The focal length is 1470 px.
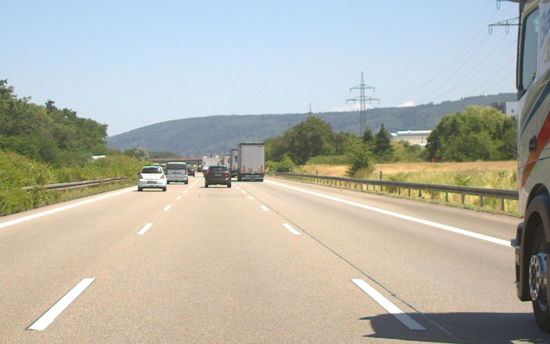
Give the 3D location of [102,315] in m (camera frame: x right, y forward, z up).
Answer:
(-1.74, 14.84, -1.44)

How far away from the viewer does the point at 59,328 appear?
1367cm

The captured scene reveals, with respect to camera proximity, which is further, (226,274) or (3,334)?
(226,274)

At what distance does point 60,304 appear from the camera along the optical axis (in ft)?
52.3

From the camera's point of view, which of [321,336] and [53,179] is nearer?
[321,336]

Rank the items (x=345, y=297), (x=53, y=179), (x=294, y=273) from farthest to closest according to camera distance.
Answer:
(x=53, y=179)
(x=294, y=273)
(x=345, y=297)

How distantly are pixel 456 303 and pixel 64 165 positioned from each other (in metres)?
52.7

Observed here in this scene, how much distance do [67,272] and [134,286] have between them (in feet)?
8.66

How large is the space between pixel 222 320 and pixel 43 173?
1593 inches

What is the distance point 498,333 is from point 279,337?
6.89 ft

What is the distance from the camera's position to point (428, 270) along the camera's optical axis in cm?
2168

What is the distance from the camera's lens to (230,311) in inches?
605

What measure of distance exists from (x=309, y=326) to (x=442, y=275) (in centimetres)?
679

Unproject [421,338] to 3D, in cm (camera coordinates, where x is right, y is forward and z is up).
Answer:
(130, 1319, -147)

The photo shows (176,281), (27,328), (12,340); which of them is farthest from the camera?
(176,281)

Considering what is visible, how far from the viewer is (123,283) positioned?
1891 cm

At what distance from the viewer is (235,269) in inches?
839

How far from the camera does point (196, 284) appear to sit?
19039 millimetres

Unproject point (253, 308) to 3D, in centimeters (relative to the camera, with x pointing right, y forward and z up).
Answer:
(-23, 1563, -144)

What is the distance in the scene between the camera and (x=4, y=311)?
15.2 meters

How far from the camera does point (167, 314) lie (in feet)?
49.3

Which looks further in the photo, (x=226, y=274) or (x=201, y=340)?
(x=226, y=274)

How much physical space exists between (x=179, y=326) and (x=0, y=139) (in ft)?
115
